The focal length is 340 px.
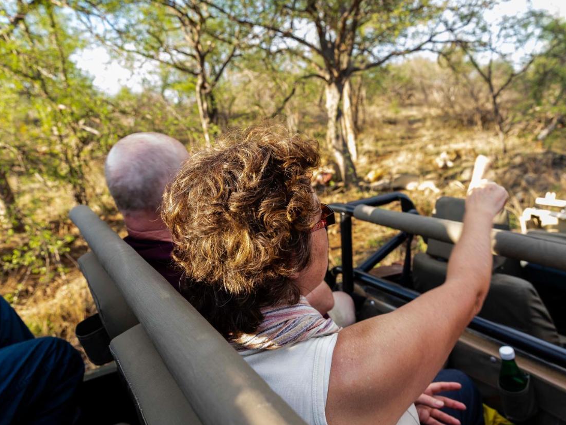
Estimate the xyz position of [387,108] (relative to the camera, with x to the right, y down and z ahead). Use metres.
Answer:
(6.48, -6.41, 20.78)

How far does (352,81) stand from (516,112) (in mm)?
6413

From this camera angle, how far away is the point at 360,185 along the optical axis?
9296 millimetres

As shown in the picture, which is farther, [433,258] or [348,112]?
[348,112]

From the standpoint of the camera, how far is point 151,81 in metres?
6.51

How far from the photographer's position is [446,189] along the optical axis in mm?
8332

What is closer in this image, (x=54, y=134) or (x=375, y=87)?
(x=54, y=134)

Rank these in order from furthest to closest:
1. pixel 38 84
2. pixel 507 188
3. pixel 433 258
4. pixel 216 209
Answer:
pixel 507 188, pixel 38 84, pixel 433 258, pixel 216 209

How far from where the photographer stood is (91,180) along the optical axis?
754 cm

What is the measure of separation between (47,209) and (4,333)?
7.27 meters

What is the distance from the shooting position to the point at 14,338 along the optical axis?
5.59 feet

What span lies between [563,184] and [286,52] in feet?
22.6

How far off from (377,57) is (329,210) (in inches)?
385

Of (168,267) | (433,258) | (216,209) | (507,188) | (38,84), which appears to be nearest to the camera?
(216,209)

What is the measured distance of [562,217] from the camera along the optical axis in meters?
2.13

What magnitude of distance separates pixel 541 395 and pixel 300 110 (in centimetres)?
1387

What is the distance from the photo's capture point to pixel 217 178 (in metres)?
0.81

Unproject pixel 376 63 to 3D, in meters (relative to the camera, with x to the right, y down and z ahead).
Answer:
(2.31, -3.66, 8.33)

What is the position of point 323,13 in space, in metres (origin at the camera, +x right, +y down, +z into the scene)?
(0.97, -4.66, 7.99)

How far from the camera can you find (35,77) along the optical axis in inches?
173

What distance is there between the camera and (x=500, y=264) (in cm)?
195

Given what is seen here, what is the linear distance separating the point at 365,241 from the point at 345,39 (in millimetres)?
5283

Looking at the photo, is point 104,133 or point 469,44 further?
point 469,44
